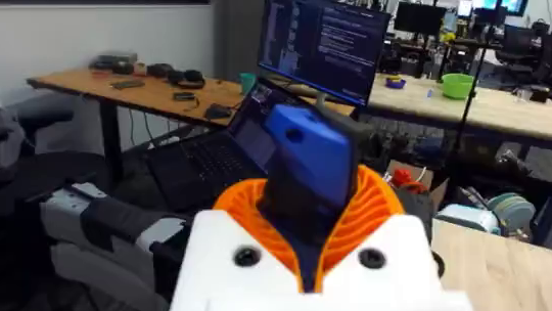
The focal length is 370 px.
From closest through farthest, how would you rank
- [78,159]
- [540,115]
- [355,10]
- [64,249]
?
[64,249] → [355,10] → [78,159] → [540,115]

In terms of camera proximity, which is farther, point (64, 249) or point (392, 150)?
point (392, 150)

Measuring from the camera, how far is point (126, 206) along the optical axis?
43.8 cm

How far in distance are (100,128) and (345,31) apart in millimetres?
1964

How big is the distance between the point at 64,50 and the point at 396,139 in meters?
2.135

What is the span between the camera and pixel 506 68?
5.141 metres

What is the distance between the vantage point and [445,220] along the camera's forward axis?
2.782 ft

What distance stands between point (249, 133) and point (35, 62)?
5.520 ft

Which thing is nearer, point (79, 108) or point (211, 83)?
point (211, 83)

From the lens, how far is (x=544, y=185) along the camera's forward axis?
1.752 metres

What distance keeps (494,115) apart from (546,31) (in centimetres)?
459.4

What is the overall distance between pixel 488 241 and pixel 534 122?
4.998ft

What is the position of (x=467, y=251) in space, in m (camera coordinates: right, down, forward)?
(0.369, 0.184, 0.701)

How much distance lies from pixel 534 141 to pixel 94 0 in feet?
8.500

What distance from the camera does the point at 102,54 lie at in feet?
8.033

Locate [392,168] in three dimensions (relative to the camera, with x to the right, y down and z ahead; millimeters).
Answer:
(365, 40, 1159)

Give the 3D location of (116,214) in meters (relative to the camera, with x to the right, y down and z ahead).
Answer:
(-0.177, 0.065, 0.426)

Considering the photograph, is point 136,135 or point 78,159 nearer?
point 78,159

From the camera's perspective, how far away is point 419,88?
8.023 ft

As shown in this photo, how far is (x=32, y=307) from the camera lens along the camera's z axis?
1.697 m

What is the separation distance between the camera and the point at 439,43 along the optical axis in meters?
4.427

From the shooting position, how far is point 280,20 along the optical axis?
159.0cm

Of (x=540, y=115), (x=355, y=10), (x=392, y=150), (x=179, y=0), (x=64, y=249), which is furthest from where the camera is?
(x=179, y=0)
